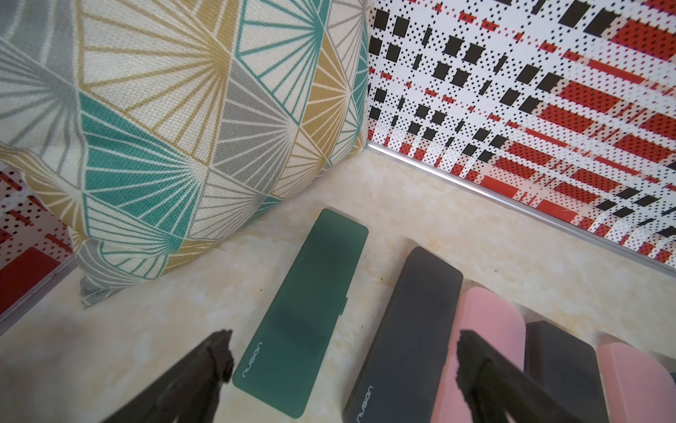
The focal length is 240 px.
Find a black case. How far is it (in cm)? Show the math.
Position in the image: (393, 395)
Opposite edges: (376, 332), (445, 360)
Size in pixels = sqrt((445 - 376)**2 + (360 - 332)**2) = 74 px
Physical size ~ 7.3 cm
Depth = focal length * physical size / size in pixels = 240 * 7.3 / 74 = 23.7 cm
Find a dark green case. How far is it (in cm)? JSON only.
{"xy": [278, 369], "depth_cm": 21.3}
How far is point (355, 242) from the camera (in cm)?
29.6
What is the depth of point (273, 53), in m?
0.168
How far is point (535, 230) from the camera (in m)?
0.397
